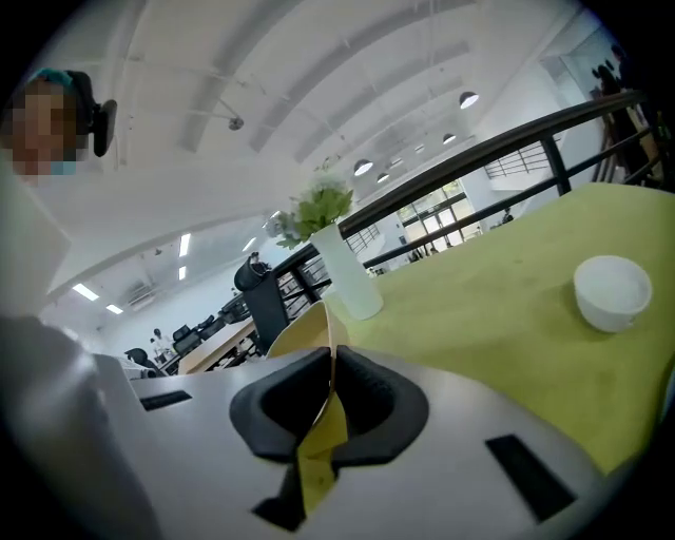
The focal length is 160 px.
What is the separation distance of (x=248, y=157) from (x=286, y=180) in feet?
3.651

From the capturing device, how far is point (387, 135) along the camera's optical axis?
416.5 centimetres

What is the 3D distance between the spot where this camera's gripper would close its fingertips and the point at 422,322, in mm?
227

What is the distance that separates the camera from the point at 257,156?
3.156 metres

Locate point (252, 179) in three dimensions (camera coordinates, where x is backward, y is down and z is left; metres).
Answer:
(-2.973, -1.876, 1.778)

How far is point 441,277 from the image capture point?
341 millimetres

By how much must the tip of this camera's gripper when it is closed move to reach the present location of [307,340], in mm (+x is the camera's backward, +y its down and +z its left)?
(-68, 33, 25)

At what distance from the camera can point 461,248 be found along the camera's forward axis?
1.300ft

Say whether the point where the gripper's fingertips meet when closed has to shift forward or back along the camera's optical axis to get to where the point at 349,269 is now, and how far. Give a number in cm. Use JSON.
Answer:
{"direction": "forward", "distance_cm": 25.8}

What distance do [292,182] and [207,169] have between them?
2180 millimetres

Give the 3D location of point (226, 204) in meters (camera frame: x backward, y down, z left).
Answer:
(-2.394, -1.106, 1.920)

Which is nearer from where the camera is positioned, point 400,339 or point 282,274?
point 400,339

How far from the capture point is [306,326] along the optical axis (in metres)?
0.177

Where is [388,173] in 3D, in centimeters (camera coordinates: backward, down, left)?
(-550.3, -361.6, -207.9)

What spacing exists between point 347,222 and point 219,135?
10.542ft

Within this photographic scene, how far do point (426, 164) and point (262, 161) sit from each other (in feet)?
18.932

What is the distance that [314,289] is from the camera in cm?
100.0

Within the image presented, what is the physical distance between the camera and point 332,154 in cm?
432.0

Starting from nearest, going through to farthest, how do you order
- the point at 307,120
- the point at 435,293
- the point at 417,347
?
the point at 417,347 < the point at 435,293 < the point at 307,120

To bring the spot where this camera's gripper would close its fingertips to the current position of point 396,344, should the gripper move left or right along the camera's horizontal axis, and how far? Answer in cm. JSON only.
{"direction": "right", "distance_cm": 11.1}

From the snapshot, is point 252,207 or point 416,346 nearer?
point 416,346

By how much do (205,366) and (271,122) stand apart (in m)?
3.971

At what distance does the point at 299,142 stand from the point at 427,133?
4395mm

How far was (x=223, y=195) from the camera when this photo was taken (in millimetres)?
2369

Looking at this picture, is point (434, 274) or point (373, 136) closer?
point (434, 274)

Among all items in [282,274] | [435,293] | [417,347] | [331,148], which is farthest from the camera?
[331,148]

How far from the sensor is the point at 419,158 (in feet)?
16.123
